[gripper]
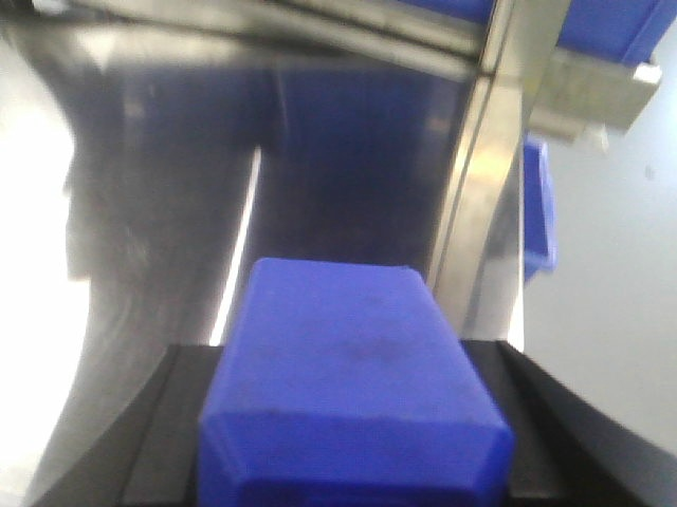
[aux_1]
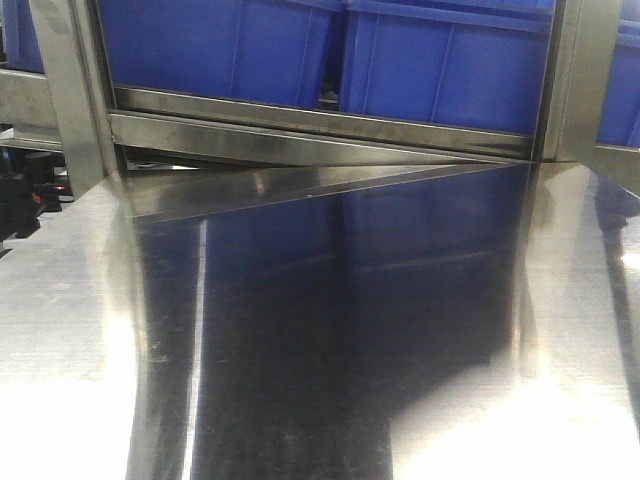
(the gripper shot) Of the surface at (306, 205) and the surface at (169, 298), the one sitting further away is the surface at (306, 205).
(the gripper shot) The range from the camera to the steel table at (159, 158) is 43.3 cm.
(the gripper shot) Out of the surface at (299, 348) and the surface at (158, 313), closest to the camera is the surface at (299, 348).
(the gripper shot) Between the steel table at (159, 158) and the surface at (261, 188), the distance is 9.3 cm.
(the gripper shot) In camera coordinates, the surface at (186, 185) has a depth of 41.3 cm.
